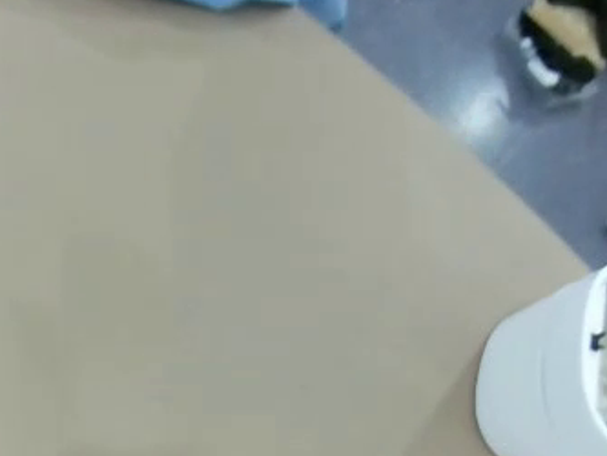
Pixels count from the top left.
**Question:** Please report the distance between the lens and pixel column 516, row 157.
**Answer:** Depth: 1763 mm.

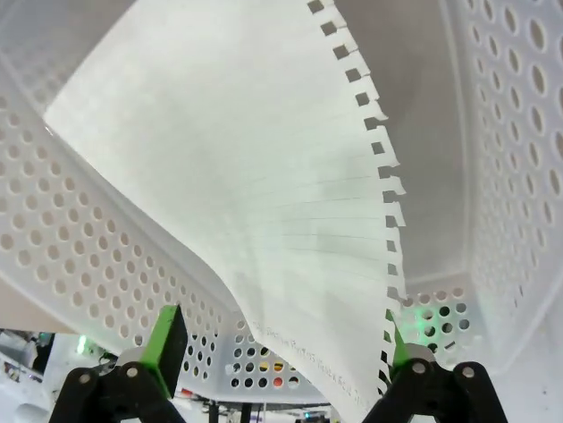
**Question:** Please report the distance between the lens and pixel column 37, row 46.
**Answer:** Depth: 102 mm.

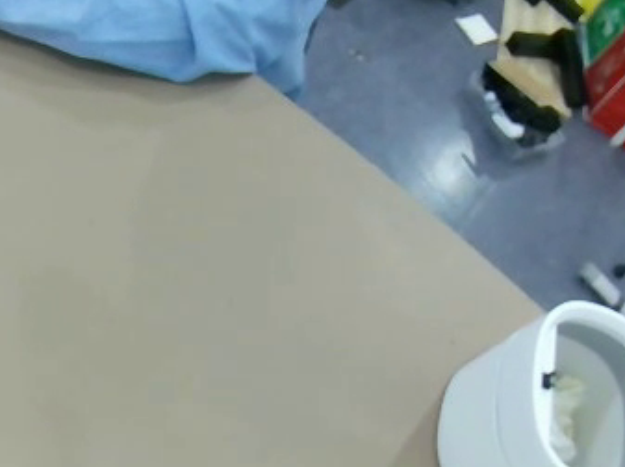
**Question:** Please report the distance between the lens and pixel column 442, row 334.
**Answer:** Depth: 566 mm.

